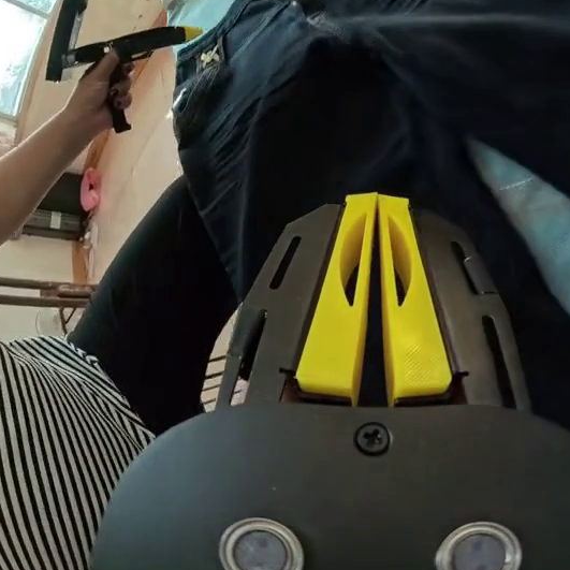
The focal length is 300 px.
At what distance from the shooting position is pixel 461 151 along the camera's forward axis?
0.602 ft

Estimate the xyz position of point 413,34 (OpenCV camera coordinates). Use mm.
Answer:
(96, -204, 172)

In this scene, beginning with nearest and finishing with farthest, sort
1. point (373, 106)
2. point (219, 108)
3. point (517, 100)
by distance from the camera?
point (517, 100) < point (373, 106) < point (219, 108)

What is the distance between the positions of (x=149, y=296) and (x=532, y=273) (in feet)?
1.385

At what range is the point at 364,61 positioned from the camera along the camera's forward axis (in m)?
0.216

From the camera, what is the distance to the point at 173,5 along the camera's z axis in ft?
1.811

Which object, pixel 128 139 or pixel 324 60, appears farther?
pixel 128 139

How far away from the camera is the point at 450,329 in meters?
0.067

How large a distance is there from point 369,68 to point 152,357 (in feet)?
1.403

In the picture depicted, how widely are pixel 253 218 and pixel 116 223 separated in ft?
8.408

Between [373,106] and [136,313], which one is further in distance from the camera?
[136,313]

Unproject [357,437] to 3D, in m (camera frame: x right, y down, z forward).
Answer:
(0.012, 0.029, 0.053)

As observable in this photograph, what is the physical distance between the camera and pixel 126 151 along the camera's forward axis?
90.76 inches

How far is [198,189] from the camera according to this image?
38.2 cm

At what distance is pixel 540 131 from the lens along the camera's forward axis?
5.47 inches

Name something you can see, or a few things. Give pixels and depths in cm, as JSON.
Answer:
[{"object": "black jeans", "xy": [542, 70], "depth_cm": 12.5}]

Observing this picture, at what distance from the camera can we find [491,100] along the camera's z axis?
0.155 metres

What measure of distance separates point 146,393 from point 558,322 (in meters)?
0.457
